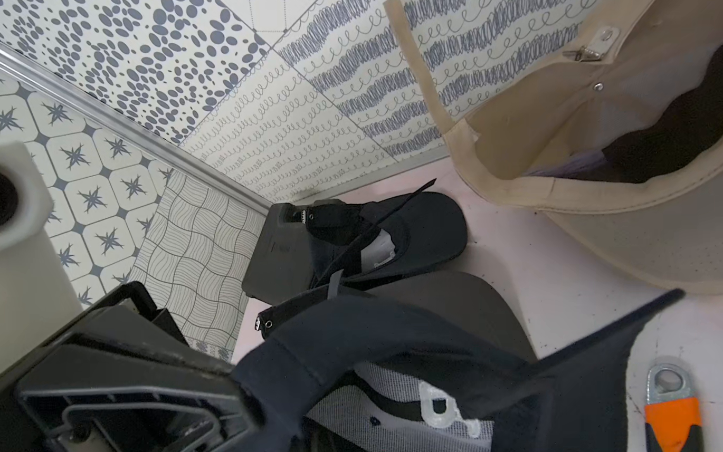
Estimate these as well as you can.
Of the spot at pixel (142, 154) and the spot at pixel (426, 196), nearest the camera position is the spot at pixel (426, 196).
In terms of distance to the camera, between the spot at pixel (192, 407) and the spot at pixel (191, 34) the larger belongs to the spot at pixel (191, 34).
In this image, the depth of the spot at pixel (249, 284) is roughly 0.672 metres.
Ranking the spot at pixel (10, 149) and the spot at pixel (21, 128) by depth, the farther comes out as the spot at pixel (21, 128).
The real-world distance between the spot at pixel (10, 149) and the spot at pixel (192, 407) is approximately 0.099 metres.
The estimated distance from the spot at pixel (21, 128) to the spot at pixel (249, 284) is 0.485 metres.
